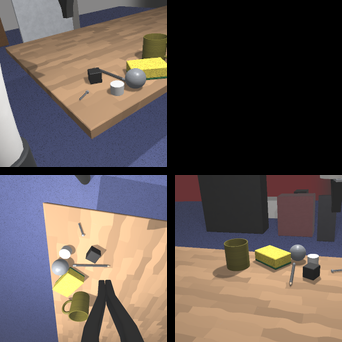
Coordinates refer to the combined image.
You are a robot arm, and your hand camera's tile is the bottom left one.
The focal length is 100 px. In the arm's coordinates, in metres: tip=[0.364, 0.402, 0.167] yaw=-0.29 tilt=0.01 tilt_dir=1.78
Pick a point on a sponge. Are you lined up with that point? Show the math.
Sponge: at (68, 282)
Going straight down, the gripper lands at: (99, 237)
Gap right in the image ≈ -0.116 m
Gap up in the image ≈ -0.161 m
Image right, in the arm's axes = (cos(yaw), sin(yaw)) = (cos(-0.29), sin(-0.29)) = (0.958, -0.286)
Image up, in the arm's axes = (-sin(yaw), cos(yaw)) = (0.286, 0.958)
Move = gap right × image right + gap up × image up = -0.116 × (0.958, -0.286) + (-0.161) × (0.286, 0.958) = (-0.157, -0.121) m
New position = tip + move = (0.364, 0.402) + (-0.157, -0.121) = (0.207, 0.281) m
Distance to move = √((-0.157)² + (-0.121)²) = 0.198 m
Lined up (within 0.02 m)? 0.198 ≥ 0.02, so no
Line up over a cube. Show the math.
Cube: at (93, 254)
Going straight down, the gripper lands at: (99, 237)
Gap right in the image ≈ -0.020 m
Gap up in the image ≈ -0.044 m
Image right, in the arm's axes = (cos(yaw), sin(yaw)) = (cos(-0.29), sin(-0.29)) = (0.958, -0.286)
Image up, in the arm's axes = (-sin(yaw), cos(yaw)) = (0.286, 0.958)
Move = gap right × image right + gap up × image up = -0.020 × (0.958, -0.286) + (-0.044) × (0.286, 0.958) = (-0.032, -0.036) m
New position = tip + move = (0.364, 0.402) + (-0.032, -0.036) = (0.332, 0.366) m
Distance to move = √((-0.032)² + (-0.036)²) = 0.048 m
Lined up before moving (within 0.02 m)? 0.048 ≥ 0.02, so no
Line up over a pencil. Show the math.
Pencil: at (90, 265)
Going straight down, the gripper lands at: (99, 237)
Gap right in the image ≈ -0.034 m
Gap up in the image ≈ -0.107 m
Image right, in the arm's axes = (cos(yaw), sin(yaw)) = (cos(-0.29), sin(-0.29)) = (0.958, -0.286)
Image up, in the arm's axes = (-sin(yaw), cos(yaw)) = (0.286, 0.958)
Move = gap right × image right + gap up × image up = -0.034 × (0.958, -0.286) + (-0.107) × (0.286, 0.958) = (-0.063, -0.093) m
New position = tip + move = (0.364, 0.402) + (-0.063, -0.093) = (0.301, 0.309) m
Distance to move = √((-0.063)² + (-0.093)²) = 0.112 m
Lined up before moving (within 0.02 m)? 0.112 ≥ 0.02, so no
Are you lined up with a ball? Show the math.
Ball: at (60, 267)
Going straight down, the gripper lands at: (99, 237)
Gap right in the image ≈ -0.128 m
Gap up in the image ≈ -0.079 m
Image right, in the arm's axes = (cos(yaw), sin(yaw)) = (cos(-0.29), sin(-0.29)) = (0.958, -0.286)
Image up, in the arm's axes = (-sin(yaw), cos(yaw)) = (0.286, 0.958)
Move = gap right × image right + gap up × image up = -0.128 × (0.958, -0.286) + (-0.079) × (0.286, 0.958) = (-0.145, -0.039) m
New position = tip + move = (0.364, 0.402) + (-0.145, -0.039) = (0.219, 0.363) m
Distance to move = √((-0.145)² + (-0.039)²) = 0.150 m
Lined up (within 0.02 m)? 0.150 ≥ 0.02, so no
